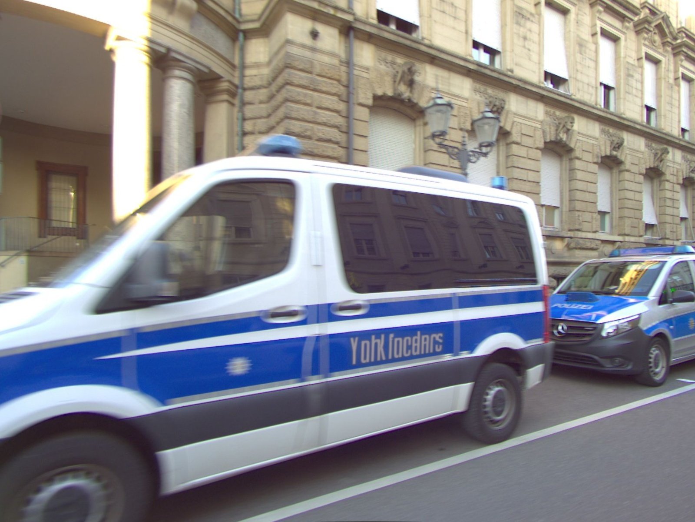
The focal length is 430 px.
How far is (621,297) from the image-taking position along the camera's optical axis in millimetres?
6024

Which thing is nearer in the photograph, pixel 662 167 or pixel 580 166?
pixel 580 166

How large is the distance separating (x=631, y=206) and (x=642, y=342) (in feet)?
48.4

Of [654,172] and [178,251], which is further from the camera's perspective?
[654,172]

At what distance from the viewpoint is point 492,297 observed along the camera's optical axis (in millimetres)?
3823

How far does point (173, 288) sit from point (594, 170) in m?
18.7

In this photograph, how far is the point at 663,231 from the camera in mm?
18896

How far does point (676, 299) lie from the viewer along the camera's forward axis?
6482 mm

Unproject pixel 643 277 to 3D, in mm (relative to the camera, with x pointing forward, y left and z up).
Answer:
(5940, -4277, -229)

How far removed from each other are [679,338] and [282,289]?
21.4ft

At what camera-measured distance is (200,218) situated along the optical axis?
2561 millimetres

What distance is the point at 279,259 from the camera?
310cm

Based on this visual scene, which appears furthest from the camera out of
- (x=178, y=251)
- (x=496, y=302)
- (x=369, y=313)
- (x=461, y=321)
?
(x=496, y=302)

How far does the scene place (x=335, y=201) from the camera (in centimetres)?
309

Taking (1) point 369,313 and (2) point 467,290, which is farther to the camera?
(2) point 467,290

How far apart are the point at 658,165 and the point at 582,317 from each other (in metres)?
17.3

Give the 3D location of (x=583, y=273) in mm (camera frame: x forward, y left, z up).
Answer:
(6338, -3602, -181)

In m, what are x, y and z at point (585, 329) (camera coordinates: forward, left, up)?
(5.95, -3.42, -0.95)

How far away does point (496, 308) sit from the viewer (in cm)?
385

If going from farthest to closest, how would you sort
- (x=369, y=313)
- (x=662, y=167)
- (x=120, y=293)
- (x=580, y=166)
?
(x=662, y=167) > (x=580, y=166) > (x=369, y=313) > (x=120, y=293)

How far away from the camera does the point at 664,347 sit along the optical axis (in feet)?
19.6

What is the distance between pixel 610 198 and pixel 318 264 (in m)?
18.6

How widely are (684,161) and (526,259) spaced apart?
22.1m
